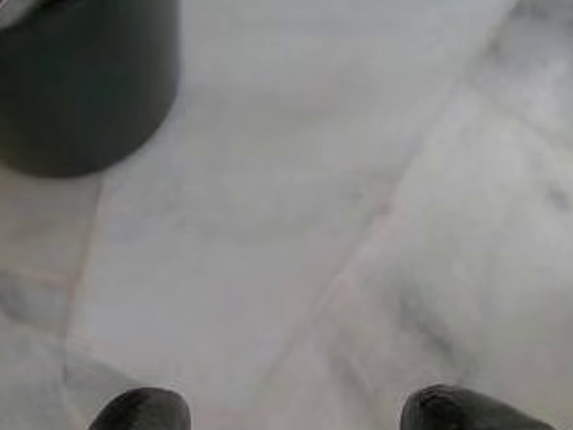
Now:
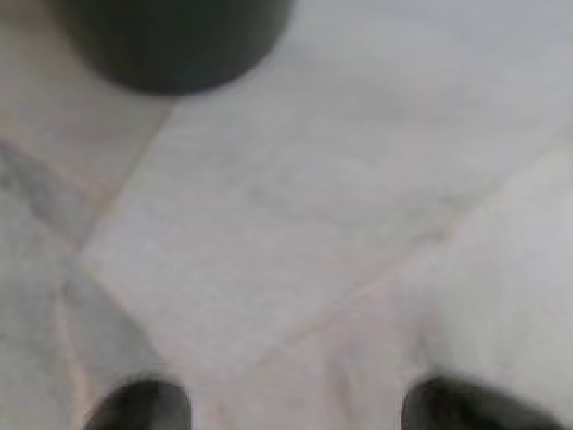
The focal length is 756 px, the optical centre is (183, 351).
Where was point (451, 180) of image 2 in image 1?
[376, 157]
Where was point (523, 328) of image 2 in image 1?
[489, 265]
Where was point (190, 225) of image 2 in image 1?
[157, 278]
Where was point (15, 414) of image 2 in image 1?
out of view
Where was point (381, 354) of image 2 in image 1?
[372, 333]
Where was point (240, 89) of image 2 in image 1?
[160, 142]
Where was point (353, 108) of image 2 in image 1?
[266, 124]
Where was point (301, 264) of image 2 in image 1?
[271, 277]
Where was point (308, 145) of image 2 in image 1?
[239, 170]
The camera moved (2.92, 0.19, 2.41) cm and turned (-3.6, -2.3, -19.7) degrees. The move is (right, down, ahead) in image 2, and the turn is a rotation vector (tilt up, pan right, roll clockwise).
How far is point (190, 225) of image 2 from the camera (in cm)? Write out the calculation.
In image 1: (157, 278)
Lens distortion: small
With the camera's turn undone = (157, 278) rotated by (3.6, 2.3, 19.7) degrees = (221, 231)
Disparity in x = 221 - 190 = 31 px
Pixels from centre = 221 - 183 = 38 px
Depth = (focal length × move right - pixels from centre × move ahead) / disparity = (756 × 2.92 - 38 × 2.41) / 31 = (2207.52 - 91.58) / 31 = 2115.94 / 31 = 68.3 cm
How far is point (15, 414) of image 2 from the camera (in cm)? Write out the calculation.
In image 1: out of view, so can't triangulate
Depth by eye ≈ 68.3 cm
